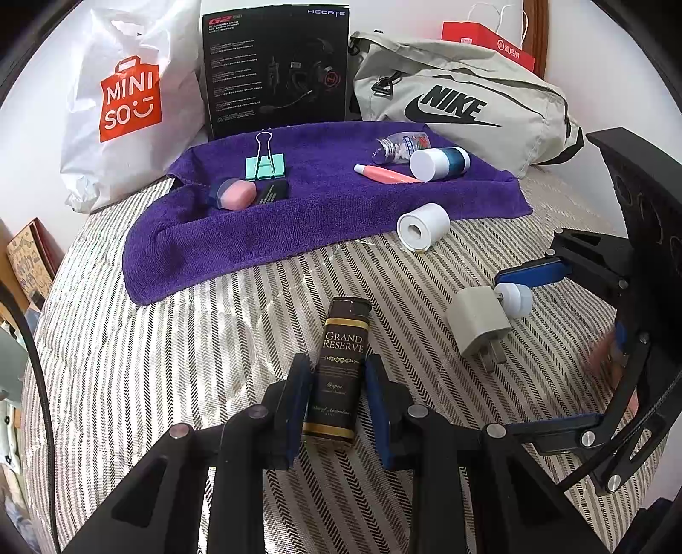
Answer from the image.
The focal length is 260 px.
### Estimate the distance from the camera to the point at 305,496. [cm]
The camera is 8.5 centimetres from the point at 305,496.

### Guess how far the point at 360,356 is from the lens. [cm]
Its depth is about 12.2 centimetres.

### Tell which is farther away: the point at 213,124 or the point at 399,272.
I'd go with the point at 213,124.

### Give me the depth of the point at 538,284. [cm]
14.0 centimetres, roughly.

### How far do you reckon the point at 118,272 is from the point at 399,272 in cm?
I'd say 23.4 centimetres.

### Find out if the point at 286,367 is farther than 20 centimetres from the camera
Answer yes or no.
No

### Length of the straight line joining the point at 360,356 and the point at 213,124 in cm?
37.7 centimetres or so.

### How far off is the point at 118,272 from whoever took this picture in cm?
Close to 17.0 centimetres.

